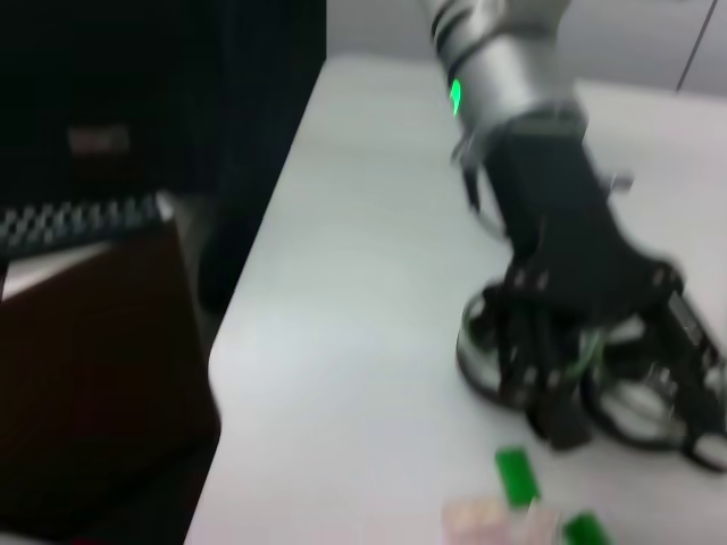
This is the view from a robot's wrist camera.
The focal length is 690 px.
Operator: width of the green block near 514,464? [inches]
Robot: 0.7 inches
Operator: How long does the green block near 514,464 measure from end to end? [inches]
Robot: 1.2 inches
Operator: Let me know the depth of the green block near 514,464. [inches]
Robot: 14.7 inches
